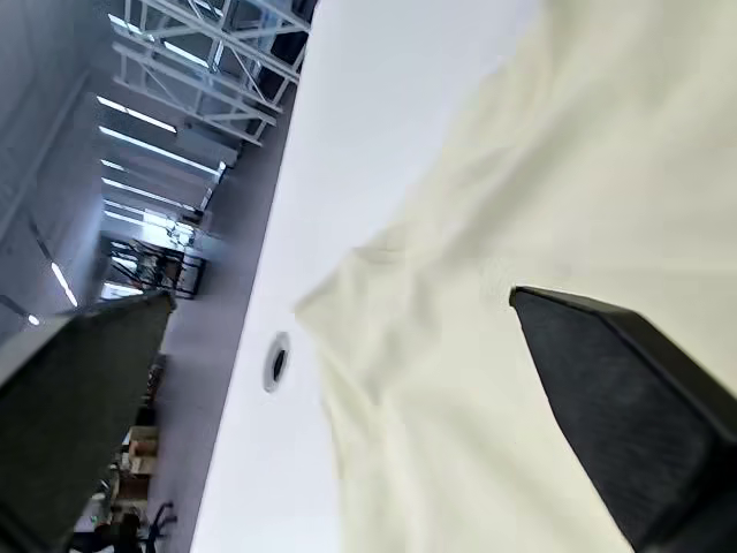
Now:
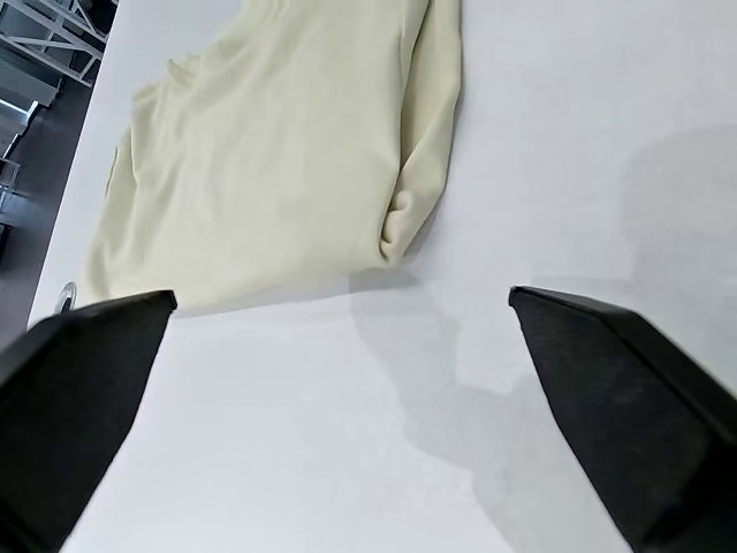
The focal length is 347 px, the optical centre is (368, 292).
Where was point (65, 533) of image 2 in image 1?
on the gripper
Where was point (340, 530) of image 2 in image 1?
out of view
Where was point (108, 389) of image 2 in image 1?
on the gripper
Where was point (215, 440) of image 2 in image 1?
out of view
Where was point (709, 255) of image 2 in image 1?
out of view
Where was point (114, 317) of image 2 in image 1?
on the gripper
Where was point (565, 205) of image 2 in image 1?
out of view
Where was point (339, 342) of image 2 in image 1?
out of view
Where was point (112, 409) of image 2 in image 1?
on the gripper
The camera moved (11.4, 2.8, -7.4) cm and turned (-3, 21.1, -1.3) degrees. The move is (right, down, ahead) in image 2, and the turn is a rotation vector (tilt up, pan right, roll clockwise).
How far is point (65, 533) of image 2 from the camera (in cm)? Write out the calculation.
Match in image 1: it moves with the camera, so can't triangulate
Depth ≈ 6.0 cm
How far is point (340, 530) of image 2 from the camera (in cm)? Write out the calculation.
Match in image 1: out of view, so can't triangulate
Depth ≈ 16.0 cm
